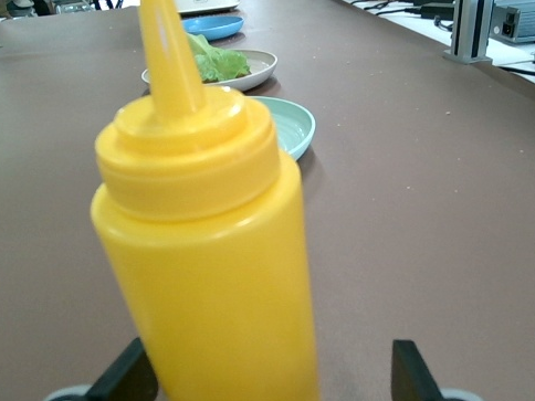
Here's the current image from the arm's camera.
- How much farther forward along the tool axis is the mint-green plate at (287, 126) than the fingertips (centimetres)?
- Approx. 29.3 centimetres.
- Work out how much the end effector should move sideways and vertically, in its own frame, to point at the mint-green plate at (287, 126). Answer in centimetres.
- 0.6 centimetres left / 9.8 centimetres up.
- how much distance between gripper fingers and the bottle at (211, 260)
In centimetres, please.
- Approx. 9.3 centimetres.
